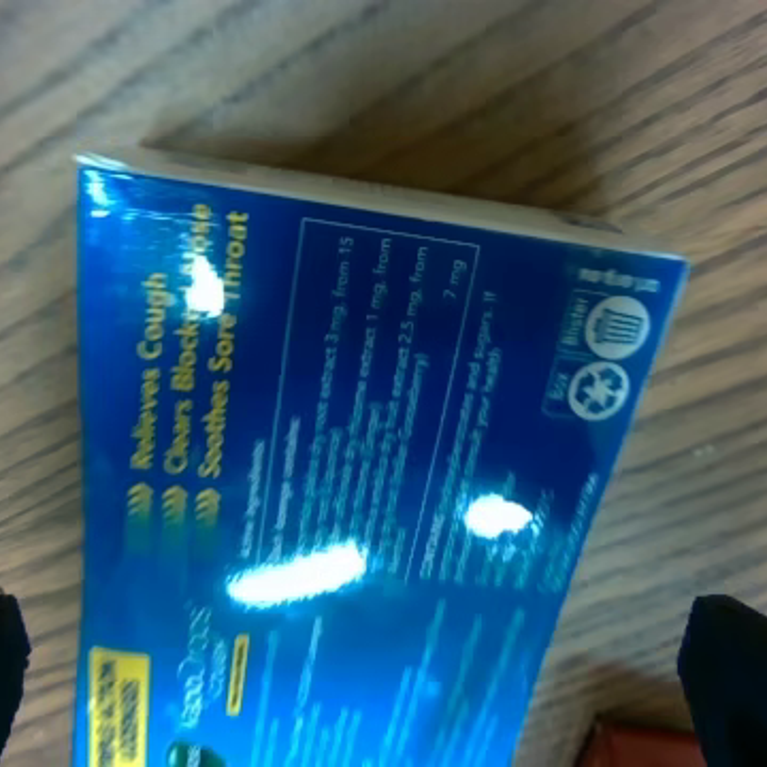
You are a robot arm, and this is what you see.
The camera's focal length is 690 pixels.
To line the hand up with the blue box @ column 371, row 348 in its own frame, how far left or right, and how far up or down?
Right by 0.4 centimeters, up by 3.5 centimeters.
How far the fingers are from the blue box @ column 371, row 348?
4.0 centimeters.
